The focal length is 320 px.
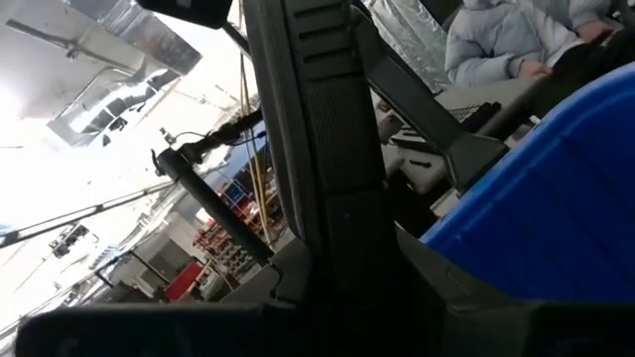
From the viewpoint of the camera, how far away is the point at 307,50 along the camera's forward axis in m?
0.077

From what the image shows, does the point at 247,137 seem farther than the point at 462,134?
Yes

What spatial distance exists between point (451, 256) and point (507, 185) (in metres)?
0.062

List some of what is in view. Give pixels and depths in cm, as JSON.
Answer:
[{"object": "pale padded jacket", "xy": [506, 41], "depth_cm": 137.9}]

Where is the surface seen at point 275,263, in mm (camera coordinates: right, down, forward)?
(-10, 19, 74)

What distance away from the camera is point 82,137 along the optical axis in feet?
11.018

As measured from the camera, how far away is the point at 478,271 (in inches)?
9.00

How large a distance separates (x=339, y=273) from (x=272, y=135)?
0.128 ft

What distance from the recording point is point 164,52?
3218mm

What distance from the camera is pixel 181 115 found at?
12.866 ft

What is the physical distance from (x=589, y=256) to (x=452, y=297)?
24.0 centimetres

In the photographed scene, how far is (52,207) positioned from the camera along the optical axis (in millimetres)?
3519

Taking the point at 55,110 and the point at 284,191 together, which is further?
the point at 55,110

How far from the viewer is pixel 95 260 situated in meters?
3.827

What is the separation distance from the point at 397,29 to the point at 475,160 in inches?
162.10

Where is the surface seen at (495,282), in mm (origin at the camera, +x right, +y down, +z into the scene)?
(126, 73, 230)

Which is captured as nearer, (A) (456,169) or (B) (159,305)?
(B) (159,305)

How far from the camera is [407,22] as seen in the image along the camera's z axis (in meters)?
3.815
